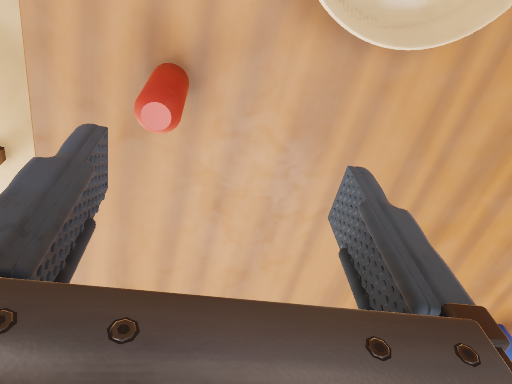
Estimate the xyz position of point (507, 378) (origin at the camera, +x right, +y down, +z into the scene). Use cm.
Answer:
(4.4, 3.3, 6.5)

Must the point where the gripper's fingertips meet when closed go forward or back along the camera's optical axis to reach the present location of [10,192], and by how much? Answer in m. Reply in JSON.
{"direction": "back", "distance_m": 0.059}

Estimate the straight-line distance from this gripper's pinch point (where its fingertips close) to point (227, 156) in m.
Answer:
0.20

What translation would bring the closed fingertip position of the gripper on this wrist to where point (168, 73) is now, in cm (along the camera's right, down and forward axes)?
(-5.5, -8.3, 12.5)

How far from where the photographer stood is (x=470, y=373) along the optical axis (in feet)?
0.21

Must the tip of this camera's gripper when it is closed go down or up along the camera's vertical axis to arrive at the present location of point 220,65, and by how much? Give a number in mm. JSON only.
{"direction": "up", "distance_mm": 99}

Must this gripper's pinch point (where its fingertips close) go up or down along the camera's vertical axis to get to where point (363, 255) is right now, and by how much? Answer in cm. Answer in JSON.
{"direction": "down", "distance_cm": 2.9}

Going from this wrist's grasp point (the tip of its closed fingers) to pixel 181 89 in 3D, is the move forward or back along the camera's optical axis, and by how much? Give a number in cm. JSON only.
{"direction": "forward", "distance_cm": 11.9}

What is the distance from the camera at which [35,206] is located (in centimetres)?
9.1

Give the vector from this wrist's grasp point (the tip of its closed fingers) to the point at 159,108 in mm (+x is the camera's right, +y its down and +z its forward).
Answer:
(-52, -49, 90)

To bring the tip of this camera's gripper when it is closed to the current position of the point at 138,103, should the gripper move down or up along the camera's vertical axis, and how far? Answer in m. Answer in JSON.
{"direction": "up", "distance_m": 0.052}

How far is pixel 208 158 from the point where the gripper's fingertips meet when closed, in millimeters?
204

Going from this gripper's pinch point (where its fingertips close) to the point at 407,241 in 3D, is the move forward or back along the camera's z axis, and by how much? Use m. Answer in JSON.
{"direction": "back", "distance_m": 0.040}

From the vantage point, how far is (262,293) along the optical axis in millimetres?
460

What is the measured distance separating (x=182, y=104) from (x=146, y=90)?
0.089ft

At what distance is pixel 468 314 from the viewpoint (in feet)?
0.29

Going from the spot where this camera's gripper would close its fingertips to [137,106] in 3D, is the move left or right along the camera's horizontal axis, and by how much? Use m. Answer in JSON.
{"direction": "left", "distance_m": 0.068}

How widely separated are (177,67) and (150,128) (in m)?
0.08

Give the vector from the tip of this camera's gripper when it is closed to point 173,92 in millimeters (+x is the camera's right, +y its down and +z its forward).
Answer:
(-45, -62, 99)

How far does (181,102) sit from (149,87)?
0.91 inches
